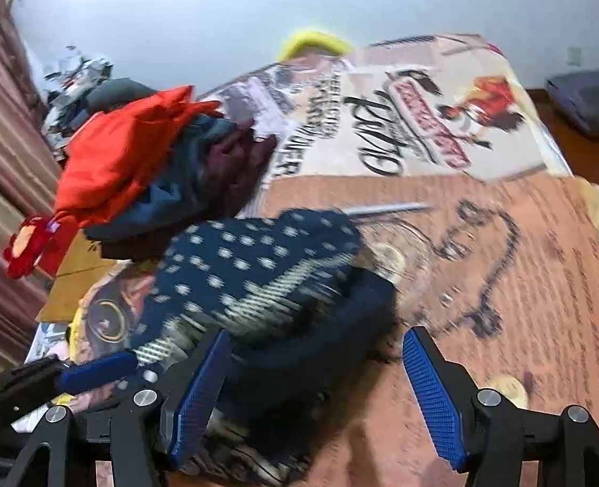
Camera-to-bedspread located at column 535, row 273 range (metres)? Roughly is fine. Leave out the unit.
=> 0.21
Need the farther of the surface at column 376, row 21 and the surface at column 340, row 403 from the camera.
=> surface at column 376, row 21
